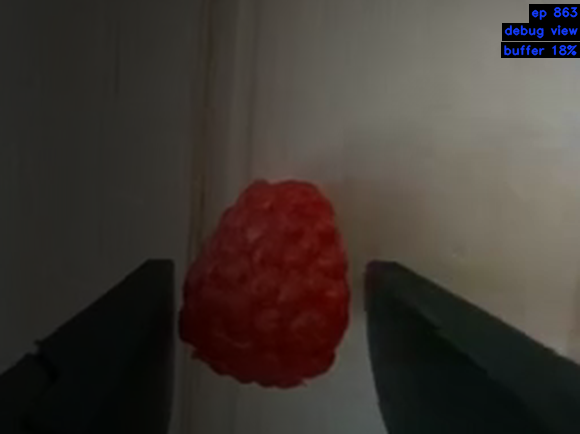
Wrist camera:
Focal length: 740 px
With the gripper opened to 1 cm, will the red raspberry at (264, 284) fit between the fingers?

no

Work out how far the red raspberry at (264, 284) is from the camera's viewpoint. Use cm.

~9.6 cm

